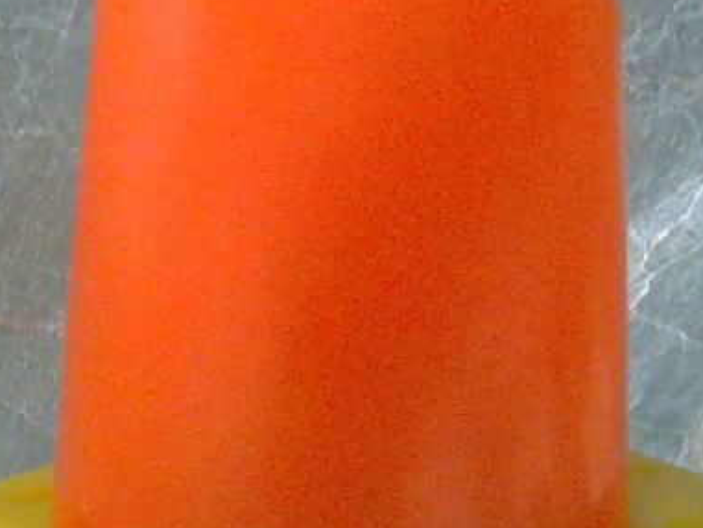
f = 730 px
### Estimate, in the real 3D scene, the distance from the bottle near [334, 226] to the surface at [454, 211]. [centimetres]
0.9cm

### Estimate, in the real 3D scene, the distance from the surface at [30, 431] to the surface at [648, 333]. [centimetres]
13.1cm

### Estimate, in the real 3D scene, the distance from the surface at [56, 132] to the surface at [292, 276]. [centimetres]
9.4cm

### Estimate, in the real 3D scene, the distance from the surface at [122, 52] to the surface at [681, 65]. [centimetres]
9.6cm

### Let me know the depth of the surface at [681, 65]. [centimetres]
12.0cm

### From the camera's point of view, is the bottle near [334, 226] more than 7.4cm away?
No

